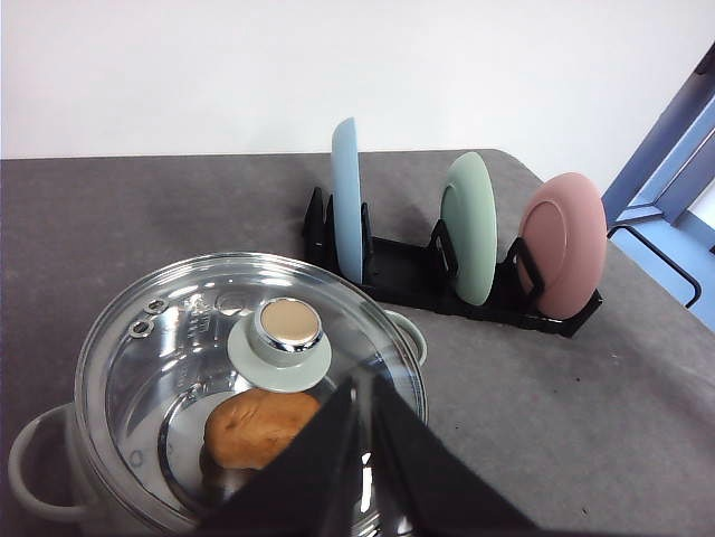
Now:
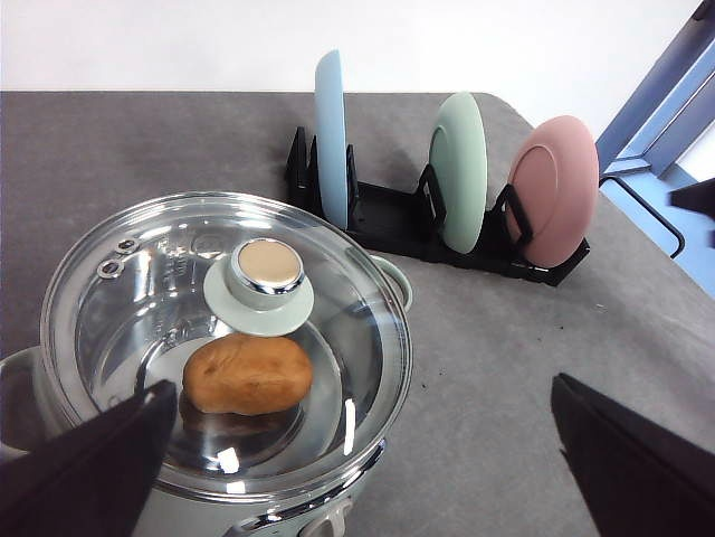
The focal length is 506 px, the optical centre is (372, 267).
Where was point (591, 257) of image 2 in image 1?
[604, 308]
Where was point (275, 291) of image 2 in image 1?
[295, 348]
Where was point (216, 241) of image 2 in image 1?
[238, 298]
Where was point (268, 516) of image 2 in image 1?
out of view
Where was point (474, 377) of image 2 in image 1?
[490, 431]
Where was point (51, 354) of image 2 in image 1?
[84, 410]
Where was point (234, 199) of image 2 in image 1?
[257, 259]
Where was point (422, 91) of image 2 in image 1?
[433, 148]
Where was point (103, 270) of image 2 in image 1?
[134, 329]
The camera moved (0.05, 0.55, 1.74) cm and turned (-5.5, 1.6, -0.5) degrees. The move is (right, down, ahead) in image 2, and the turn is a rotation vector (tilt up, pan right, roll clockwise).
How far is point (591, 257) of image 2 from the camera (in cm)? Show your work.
In image 1: (604, 308)
Lens distortion: small
With the camera's turn undone = (604, 308) rotated by (5.5, -1.6, 0.5) degrees = (586, 261)
Parallax in x = 586 − 591 = -5 px, too small to triangulate
Depth by eye ≈ 82.4 cm
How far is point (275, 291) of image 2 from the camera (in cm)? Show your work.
In image 1: (295, 348)
Lens distortion: small
With the camera's turn undone = (295, 348) rotated by (5.5, -1.6, 0.5) degrees = (281, 298)
Parallax in y = 298 − 291 = 7 px, too small to triangulate
Depth by eye ≈ 30.6 cm
